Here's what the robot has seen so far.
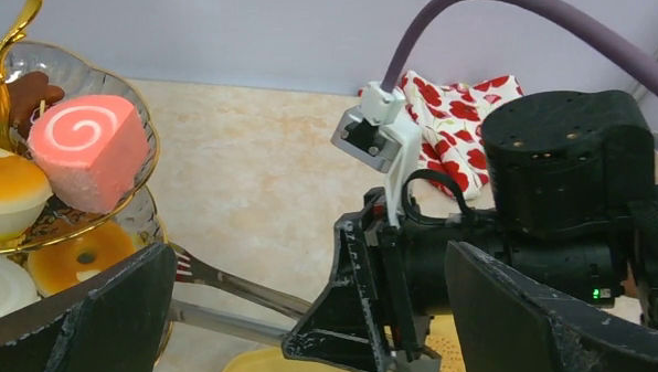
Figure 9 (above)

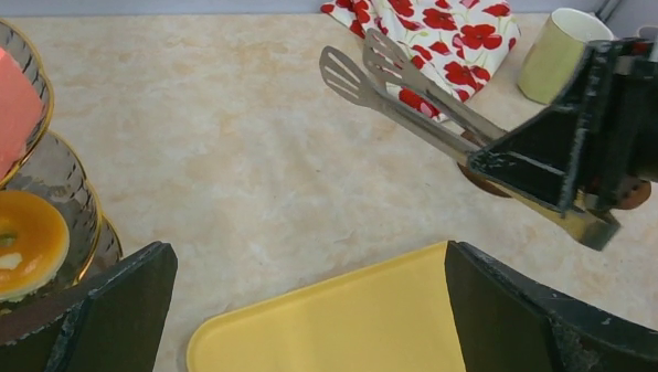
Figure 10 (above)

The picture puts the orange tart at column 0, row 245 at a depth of 26.7 centimetres.
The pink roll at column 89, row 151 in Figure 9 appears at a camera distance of 22.6 centimetres.
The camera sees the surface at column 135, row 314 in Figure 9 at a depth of 11.2 centimetres.
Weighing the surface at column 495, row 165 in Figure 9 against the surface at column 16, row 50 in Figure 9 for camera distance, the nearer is the surface at column 495, row 165 in Figure 9.
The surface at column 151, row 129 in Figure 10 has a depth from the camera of 52.6 centimetres.
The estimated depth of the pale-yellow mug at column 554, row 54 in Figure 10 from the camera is 64.4 centimetres.
